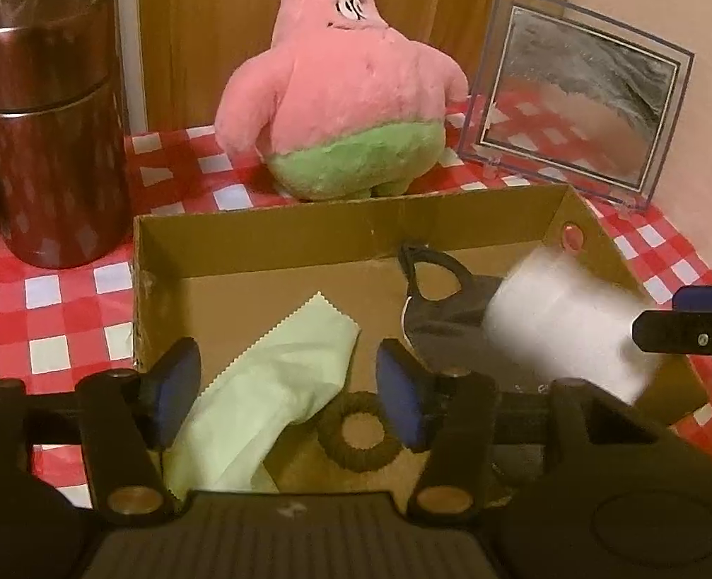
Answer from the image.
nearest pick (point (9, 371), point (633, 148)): Point (9, 371).
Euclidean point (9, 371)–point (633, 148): 0.573 meters.
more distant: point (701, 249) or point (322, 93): Point (701, 249).
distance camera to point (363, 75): 0.356 meters.
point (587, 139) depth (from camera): 0.476 meters.
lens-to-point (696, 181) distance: 0.479 meters.
